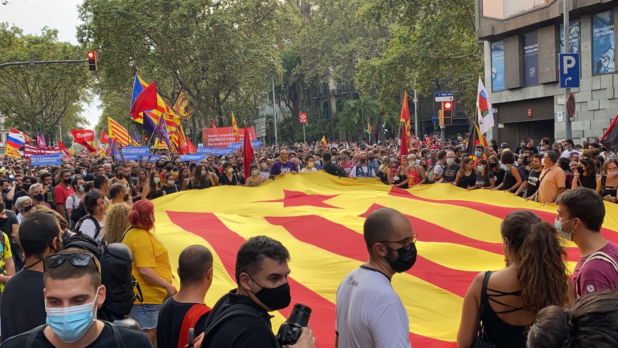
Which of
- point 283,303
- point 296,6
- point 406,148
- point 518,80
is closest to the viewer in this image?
point 283,303

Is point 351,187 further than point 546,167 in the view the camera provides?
Yes

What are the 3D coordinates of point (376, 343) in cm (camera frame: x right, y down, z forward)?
(33, 84, 296)

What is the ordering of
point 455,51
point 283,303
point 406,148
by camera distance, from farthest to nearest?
1. point 455,51
2. point 406,148
3. point 283,303

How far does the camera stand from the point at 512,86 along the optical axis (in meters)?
28.4

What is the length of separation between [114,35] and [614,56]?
29879mm

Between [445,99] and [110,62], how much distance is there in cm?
2607

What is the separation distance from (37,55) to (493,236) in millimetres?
49043

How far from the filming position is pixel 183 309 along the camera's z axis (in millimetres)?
3649

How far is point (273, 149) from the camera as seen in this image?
42518 mm

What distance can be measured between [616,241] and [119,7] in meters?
36.3

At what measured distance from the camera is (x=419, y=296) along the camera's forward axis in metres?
5.80

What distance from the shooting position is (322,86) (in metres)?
73.8

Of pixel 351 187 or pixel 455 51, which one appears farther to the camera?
pixel 455 51

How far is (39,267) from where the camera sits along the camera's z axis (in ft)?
13.9

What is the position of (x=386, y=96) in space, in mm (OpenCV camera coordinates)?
(4805, -4799, 37080)

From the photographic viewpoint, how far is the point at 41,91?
2141 inches

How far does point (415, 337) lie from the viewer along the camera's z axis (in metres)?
4.83

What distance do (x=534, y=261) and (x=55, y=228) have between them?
11.0ft

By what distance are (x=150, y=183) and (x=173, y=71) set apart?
97.4 feet

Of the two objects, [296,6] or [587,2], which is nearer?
[587,2]

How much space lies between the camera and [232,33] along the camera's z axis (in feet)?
135

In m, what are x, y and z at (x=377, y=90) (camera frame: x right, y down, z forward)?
(6.65, -8.10, 58.24)
